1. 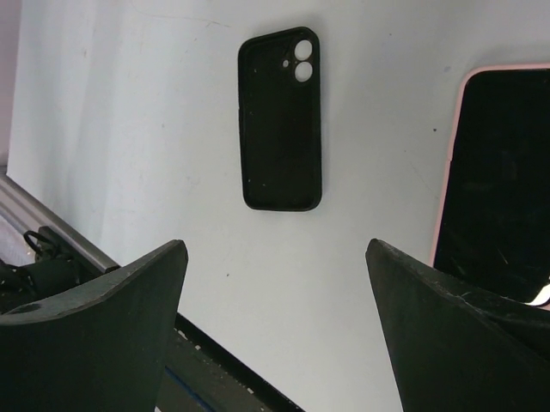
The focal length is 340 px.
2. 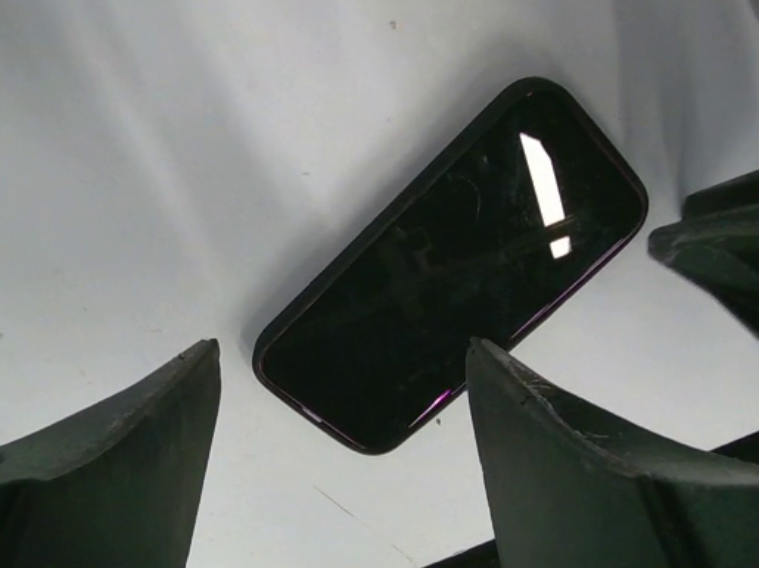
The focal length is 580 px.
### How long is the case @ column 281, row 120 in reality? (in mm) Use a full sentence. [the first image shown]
At full length, the case @ column 281, row 120 measures close to 154 mm.

